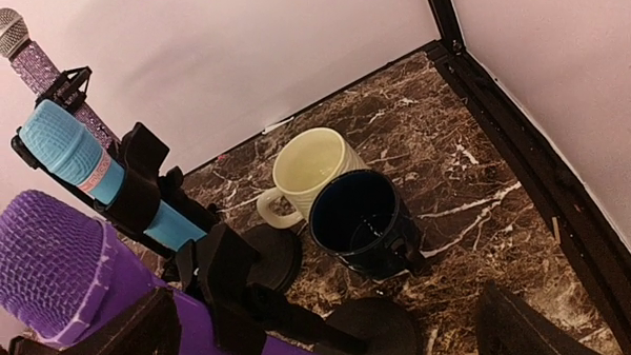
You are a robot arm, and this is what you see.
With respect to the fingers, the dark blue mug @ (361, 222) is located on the right.
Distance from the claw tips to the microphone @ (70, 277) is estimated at 0.08 m.
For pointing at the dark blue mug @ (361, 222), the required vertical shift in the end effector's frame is down.
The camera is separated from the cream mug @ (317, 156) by 0.43 m.
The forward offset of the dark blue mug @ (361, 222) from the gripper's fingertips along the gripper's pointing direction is 0.23 m.
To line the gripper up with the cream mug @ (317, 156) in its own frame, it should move 0.01 m to the left and 0.13 m down.
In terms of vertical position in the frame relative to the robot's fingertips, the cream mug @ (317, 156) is further up.
